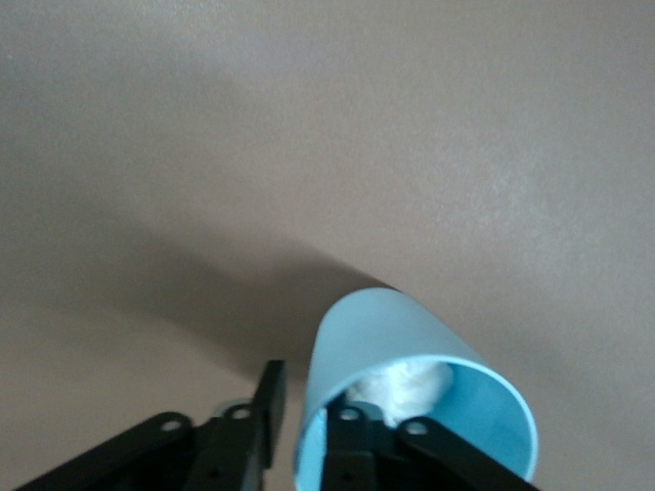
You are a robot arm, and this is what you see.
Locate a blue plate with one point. I can't see the blue plate here.
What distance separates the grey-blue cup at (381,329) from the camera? Approx. 142 mm.
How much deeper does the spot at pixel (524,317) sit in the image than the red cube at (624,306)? I can't tell, because I don't see any red cube.
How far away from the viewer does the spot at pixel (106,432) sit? Approx. 201 mm.
